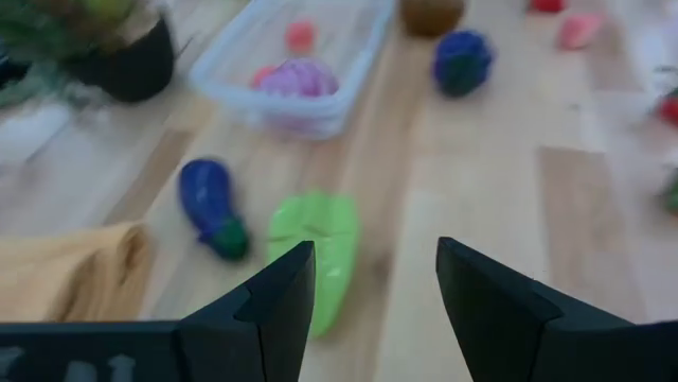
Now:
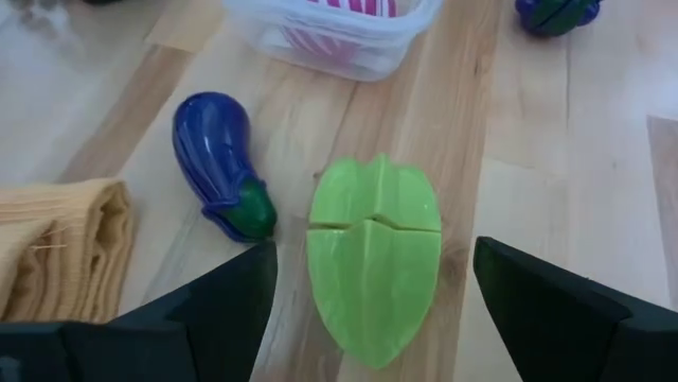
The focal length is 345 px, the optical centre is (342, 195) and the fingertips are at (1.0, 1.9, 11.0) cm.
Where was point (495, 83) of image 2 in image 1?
[421, 133]
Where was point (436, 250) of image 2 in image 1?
[352, 246]
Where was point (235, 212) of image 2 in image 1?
[219, 237]
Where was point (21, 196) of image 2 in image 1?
[73, 237]
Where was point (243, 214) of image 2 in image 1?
[224, 238]
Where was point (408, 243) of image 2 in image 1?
[331, 243]
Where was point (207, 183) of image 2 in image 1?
[202, 220]
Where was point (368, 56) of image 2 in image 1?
[318, 123]
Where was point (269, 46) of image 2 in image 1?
[251, 122]
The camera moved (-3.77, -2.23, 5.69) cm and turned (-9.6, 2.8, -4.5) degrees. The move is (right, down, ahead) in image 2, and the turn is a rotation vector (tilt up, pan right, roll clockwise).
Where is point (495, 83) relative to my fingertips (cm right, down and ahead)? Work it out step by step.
Match in image 1: (421, 133)
Lens distortion: small
With the camera's turn undone = (421, 133) rotated by (9.6, -2.8, 4.5) degrees = (414, 78)
Disparity in x = 414 - 495 = -81 px
Pixels from centre = 414 - 342 = 72 px
Depth = (focal length * move right - pixels from centre * move ahead) / disparity = (345 * (-3.77) - 72 * 5.69) / (-81) = (-1300.65 - 409.68) / (-81) = -1710.33 / (-81) = 21.1 cm
Right of the camera = (x - centre x) * depth / focal length = (495 - 342) * 21.1 / 345 = 9.4 cm
Down from the camera = (y - centre y) * depth / focal length = (83 - 195) * 21.1 / 345 = -6.8 cm
Offset = (right, down, depth) - fingertips = (9.4, -6.8, 21.1) - (1.0, 1.9, 11.0) = (8.4, -8.7, 10.1) cm
Between the fingers? no
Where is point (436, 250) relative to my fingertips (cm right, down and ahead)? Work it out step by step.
Match in image 1: (352, 246)
Lens distortion: small
With the camera's turn undone = (352, 246) rotated by (9.6, -2.8, 4.5) degrees = (333, 188)
Disparity in x = 333 - 436 = -103 px
Pixels from centre = 333 - 342 = -9 px
Depth = (focal length * move right - pixels from centre * move ahead) / disparity = (345 * (-3.77) - (-9) * 5.69) / (-103) = (-1300.65 - (-51.21)) / (-103) = -1249.44 / (-103) = 12.1 cm
Right of the camera = (x - centre x) * depth / focal length = (436 - 342) * 12.1 / 345 = 3.3 cm
Down from the camera = (y - centre y) * depth / focal length = (250 - 195) * 12.1 / 345 = 1.9 cm
Offset = (right, down, depth) - fingertips = (3.3, 1.9, 12.1) - (1.0, 1.9, 11.0) = (2.3, 0.0, 1.1) cm
Between the fingers? maybe
